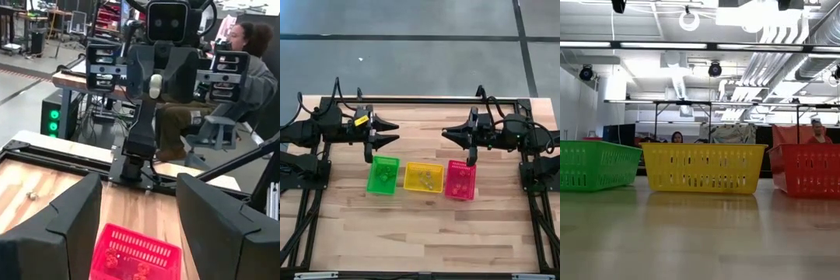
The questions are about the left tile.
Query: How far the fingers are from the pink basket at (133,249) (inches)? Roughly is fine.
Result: The pink basket at (133,249) sits 17 in from the gripper's fingertips.
